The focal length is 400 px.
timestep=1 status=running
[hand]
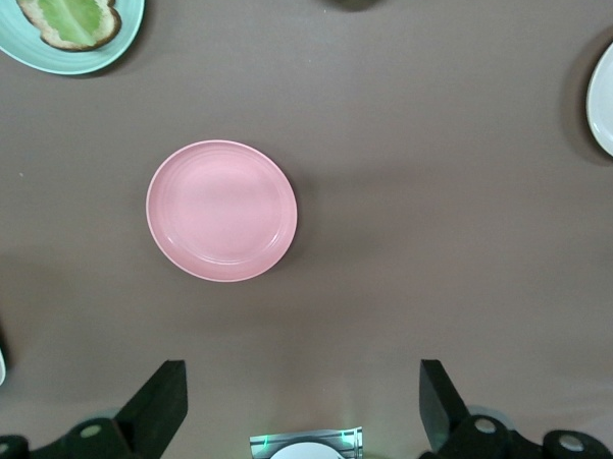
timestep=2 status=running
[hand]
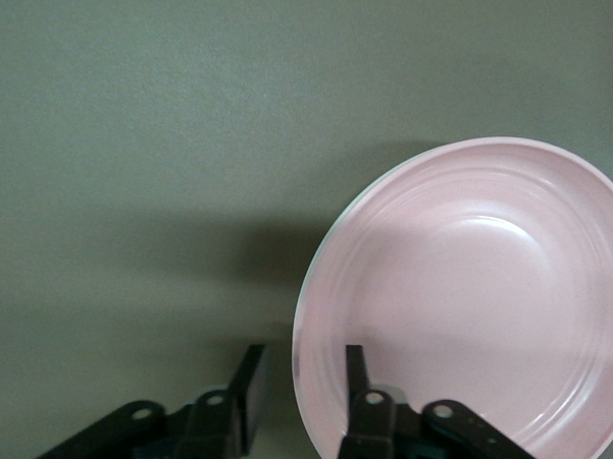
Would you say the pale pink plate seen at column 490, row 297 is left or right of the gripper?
right

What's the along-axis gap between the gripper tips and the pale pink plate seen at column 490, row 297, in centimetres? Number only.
6

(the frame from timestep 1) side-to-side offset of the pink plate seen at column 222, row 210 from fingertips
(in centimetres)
14 left

